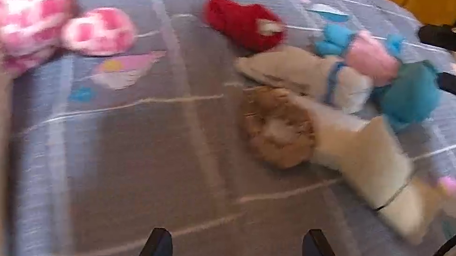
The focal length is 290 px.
Question: If I stand where the camera is, which way do I move my hand to go from the blue plush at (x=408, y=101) to the red sock at (x=235, y=20), left or right?
Answer: Left.

Question: Shove the blue plush toward the tan scrunchie: does it go left or right in this picture?
Answer: Left.

